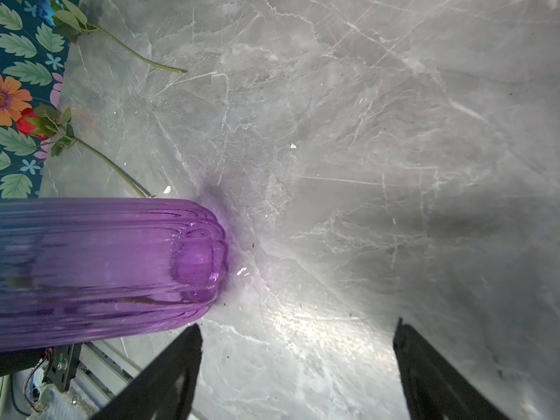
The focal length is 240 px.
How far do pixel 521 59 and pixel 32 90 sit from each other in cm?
87.3

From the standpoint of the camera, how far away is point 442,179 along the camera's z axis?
0.138 m

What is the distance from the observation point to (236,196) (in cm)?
22.9

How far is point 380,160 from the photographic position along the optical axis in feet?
0.523

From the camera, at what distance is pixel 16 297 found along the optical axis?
139 millimetres

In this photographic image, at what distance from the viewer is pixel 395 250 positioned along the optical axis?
0.148 m

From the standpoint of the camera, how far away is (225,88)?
0.257m

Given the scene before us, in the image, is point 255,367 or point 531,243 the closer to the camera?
point 531,243

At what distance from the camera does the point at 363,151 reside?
16.7 cm

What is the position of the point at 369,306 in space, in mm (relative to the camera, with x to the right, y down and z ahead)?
(59, 59, 153)

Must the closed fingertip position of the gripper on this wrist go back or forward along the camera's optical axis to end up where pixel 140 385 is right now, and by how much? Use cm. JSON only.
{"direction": "back", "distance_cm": 2.0}

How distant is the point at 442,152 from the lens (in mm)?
140

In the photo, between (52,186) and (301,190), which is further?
(52,186)

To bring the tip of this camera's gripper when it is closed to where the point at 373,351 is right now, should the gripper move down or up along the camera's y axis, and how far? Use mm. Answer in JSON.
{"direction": "down", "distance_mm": 35}

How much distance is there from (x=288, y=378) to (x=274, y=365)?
0.014 m

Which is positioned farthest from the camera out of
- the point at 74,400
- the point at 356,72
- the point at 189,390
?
the point at 74,400

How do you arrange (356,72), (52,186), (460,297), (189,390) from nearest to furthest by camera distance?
1. (189,390)
2. (460,297)
3. (356,72)
4. (52,186)

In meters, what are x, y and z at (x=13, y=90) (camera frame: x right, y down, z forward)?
(-0.605, -0.253, 0.562)

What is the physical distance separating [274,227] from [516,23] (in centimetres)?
19.6

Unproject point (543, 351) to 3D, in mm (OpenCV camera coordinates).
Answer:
(127, 64, 108)

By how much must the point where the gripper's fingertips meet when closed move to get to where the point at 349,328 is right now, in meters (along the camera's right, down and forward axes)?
(0.042, 0.026, 0.062)

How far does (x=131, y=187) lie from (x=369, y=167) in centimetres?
32.3

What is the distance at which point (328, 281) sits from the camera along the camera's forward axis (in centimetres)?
17.0

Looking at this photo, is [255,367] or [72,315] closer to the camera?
[72,315]

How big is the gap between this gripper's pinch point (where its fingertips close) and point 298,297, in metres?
0.087

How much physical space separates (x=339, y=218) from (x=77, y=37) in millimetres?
723

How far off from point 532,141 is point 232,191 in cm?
21.5
